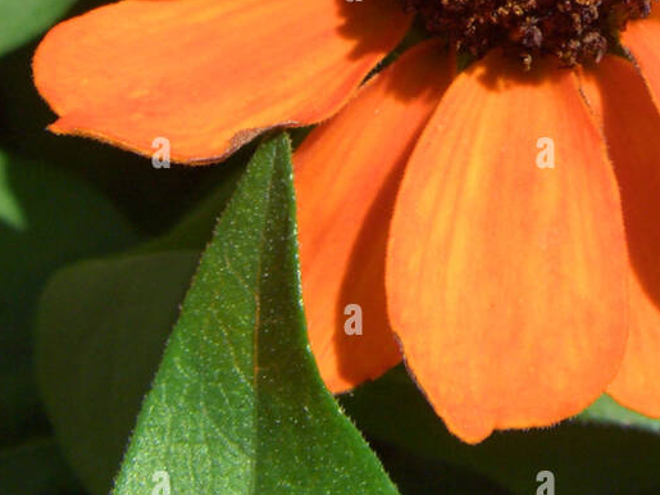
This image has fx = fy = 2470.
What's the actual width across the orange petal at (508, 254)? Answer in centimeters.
1.1 centimetres

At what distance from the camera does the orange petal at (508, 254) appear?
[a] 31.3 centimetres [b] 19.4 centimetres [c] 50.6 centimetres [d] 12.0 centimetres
[d]

